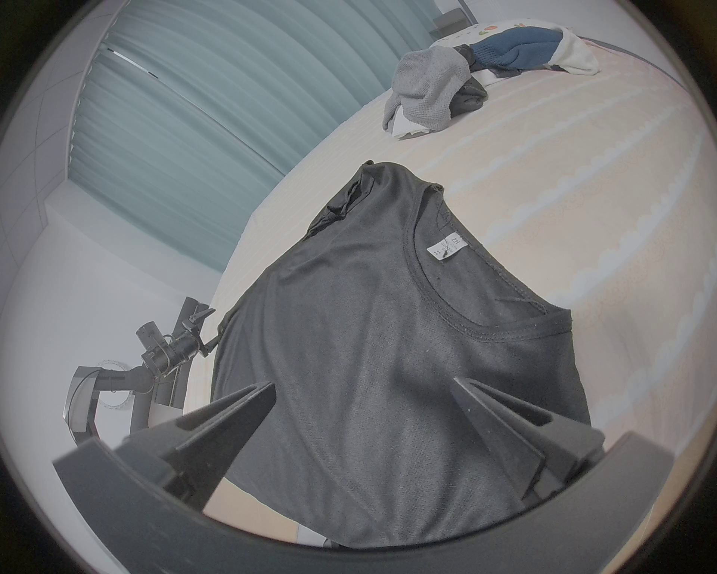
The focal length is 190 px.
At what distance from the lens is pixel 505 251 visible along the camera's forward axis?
0.129m

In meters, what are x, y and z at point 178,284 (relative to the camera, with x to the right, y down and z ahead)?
(-2.089, -0.027, 1.755)

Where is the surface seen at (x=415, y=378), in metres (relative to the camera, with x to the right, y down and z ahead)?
(0.043, 0.068, 0.133)

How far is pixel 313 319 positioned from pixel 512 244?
223mm

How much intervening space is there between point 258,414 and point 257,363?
0.798 ft

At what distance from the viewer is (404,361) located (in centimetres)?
14.4

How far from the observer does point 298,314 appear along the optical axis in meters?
0.262

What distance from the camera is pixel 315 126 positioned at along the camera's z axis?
1.109 m

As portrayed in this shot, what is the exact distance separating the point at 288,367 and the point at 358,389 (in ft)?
0.368

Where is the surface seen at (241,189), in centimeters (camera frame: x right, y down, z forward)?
(-101.4, -84.9, 141.5)

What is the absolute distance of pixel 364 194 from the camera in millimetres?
286

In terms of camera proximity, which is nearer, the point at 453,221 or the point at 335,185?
the point at 453,221

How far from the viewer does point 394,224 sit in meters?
0.215

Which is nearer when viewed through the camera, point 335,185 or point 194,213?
point 335,185

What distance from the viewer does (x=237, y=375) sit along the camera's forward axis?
310mm

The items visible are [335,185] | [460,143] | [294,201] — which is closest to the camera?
[460,143]

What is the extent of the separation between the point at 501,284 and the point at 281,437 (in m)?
0.268

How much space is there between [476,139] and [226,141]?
1709 millimetres

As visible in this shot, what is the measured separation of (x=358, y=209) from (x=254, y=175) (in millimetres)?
1576

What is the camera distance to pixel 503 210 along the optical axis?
0.464 ft

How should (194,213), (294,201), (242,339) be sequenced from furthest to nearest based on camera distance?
(194,213) → (294,201) → (242,339)

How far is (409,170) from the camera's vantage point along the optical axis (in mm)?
238
